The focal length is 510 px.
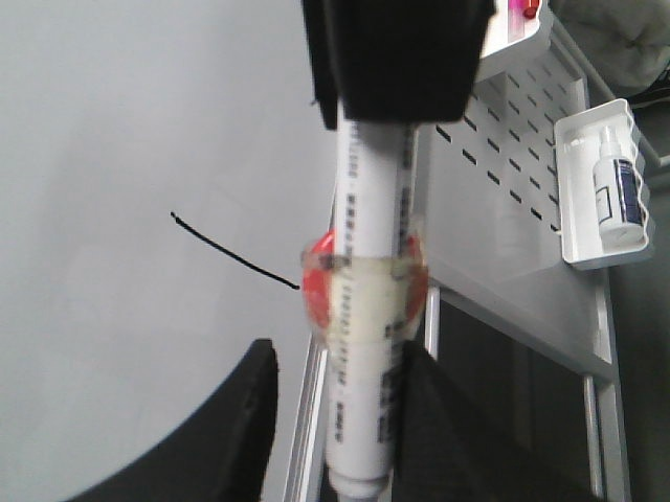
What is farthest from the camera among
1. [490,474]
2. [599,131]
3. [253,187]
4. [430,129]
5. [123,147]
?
[599,131]

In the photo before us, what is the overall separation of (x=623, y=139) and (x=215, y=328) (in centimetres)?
54.5

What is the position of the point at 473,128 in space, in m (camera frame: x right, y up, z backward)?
(0.138, 0.102, -0.518)

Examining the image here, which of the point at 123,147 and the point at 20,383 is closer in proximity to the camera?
the point at 20,383

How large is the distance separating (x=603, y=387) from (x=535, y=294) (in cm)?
15.0

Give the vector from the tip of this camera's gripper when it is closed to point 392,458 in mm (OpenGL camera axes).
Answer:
(12, -13, 12)

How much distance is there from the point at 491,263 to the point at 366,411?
0.391 m

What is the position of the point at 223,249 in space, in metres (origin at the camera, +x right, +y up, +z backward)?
(-0.057, -0.010, -0.265)

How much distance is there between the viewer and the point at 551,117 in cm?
67.9

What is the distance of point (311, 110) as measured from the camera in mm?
342

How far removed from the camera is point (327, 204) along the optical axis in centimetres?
32.6

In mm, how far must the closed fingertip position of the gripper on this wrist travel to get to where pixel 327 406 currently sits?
172

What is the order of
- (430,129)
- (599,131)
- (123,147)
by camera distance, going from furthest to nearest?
(599,131), (430,129), (123,147)

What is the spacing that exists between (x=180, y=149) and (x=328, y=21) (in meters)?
0.201

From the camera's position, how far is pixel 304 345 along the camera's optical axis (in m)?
0.284

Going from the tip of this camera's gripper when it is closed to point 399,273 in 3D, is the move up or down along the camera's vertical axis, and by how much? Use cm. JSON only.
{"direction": "up", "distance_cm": 2.5}

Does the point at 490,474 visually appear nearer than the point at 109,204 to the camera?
Yes

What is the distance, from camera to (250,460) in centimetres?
7.8

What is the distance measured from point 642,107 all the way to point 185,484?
1.332 m

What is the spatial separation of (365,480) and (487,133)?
1.575 ft

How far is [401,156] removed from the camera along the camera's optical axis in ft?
0.307

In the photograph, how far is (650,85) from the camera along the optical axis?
1.096 meters

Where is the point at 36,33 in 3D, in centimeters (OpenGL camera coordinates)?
(-13.1, 8.6, -22.8)

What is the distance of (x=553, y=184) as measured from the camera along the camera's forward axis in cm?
62.5

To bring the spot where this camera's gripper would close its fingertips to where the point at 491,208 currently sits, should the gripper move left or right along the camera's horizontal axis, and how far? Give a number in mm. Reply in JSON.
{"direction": "right", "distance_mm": 150}

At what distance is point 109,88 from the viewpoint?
0.246 m

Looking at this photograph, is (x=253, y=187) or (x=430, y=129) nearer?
(x=253, y=187)
